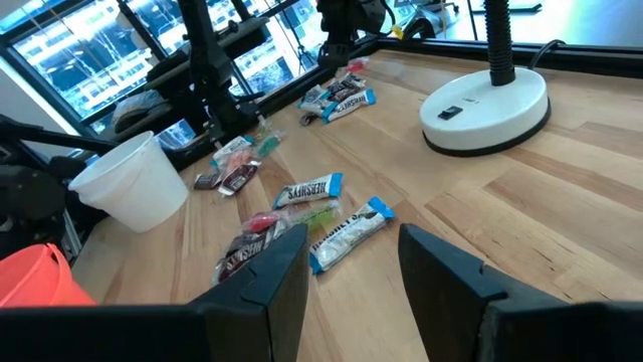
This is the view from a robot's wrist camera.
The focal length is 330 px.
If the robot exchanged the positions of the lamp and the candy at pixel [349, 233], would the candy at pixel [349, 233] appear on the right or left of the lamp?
Right
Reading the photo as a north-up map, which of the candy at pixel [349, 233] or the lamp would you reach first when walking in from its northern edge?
The lamp
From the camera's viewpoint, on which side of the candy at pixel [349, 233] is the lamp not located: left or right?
Left
